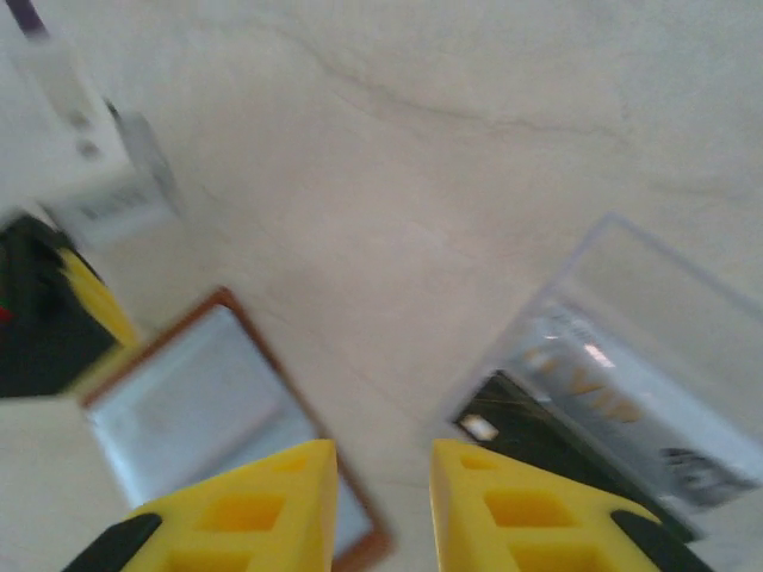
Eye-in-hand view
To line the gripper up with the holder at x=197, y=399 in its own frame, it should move 94 mm to the left and 86 mm down.
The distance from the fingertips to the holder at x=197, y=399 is 177 mm.
